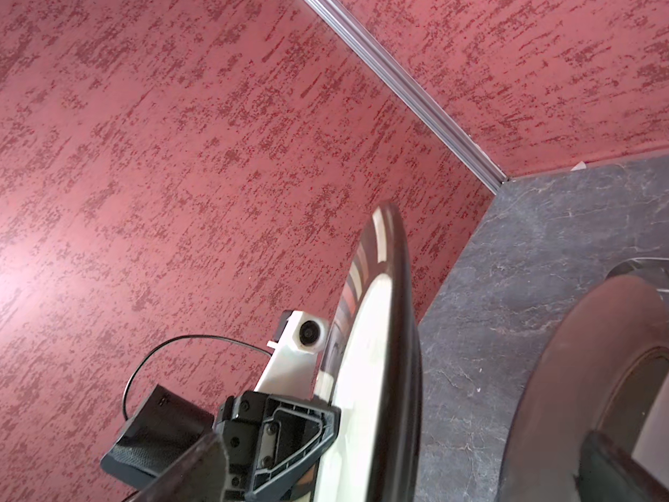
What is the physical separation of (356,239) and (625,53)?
1.729 feet

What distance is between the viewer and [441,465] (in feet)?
1.567

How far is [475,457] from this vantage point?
1.436 feet

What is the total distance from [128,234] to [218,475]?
669 mm

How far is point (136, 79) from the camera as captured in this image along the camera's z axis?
67.6 cm

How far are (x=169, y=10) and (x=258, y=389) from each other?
0.645 m

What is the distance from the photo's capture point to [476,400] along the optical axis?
1.590 feet

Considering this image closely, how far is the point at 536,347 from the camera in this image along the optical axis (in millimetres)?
443

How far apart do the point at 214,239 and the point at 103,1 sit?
394 millimetres

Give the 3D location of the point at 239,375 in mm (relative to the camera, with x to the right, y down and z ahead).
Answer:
(-173, 222, 736)

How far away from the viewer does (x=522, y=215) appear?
2.083ft

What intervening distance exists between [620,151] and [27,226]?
0.949 metres

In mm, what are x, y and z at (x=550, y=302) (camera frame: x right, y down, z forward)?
(303, 68, 463)

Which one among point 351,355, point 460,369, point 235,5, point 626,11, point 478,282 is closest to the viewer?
point 351,355

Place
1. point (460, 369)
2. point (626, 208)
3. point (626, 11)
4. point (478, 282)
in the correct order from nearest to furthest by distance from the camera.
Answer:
1. point (626, 11)
2. point (626, 208)
3. point (460, 369)
4. point (478, 282)

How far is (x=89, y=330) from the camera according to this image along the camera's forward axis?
68.3 cm

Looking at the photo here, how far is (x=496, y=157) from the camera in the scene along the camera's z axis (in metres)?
0.770

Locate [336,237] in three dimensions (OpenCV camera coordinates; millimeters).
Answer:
(11, -26, 759)

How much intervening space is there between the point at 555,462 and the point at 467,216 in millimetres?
698

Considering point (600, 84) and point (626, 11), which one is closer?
point (626, 11)

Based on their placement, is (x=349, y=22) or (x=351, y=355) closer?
(x=351, y=355)

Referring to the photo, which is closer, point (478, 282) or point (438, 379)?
point (438, 379)

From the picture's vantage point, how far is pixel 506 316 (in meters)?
0.523
